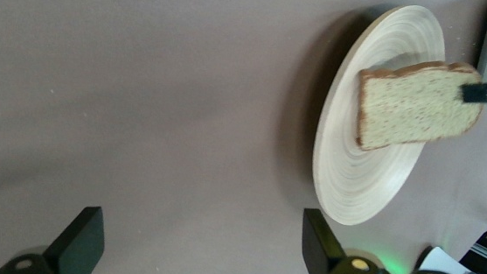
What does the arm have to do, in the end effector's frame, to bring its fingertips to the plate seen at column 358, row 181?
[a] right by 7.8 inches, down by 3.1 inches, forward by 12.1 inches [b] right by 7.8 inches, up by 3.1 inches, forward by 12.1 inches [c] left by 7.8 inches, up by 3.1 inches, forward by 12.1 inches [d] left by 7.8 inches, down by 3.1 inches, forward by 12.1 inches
a

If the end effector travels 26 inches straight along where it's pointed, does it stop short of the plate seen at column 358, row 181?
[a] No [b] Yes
a

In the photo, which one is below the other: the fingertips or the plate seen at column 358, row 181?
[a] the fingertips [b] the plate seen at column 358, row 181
a

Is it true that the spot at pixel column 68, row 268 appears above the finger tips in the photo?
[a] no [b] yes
a

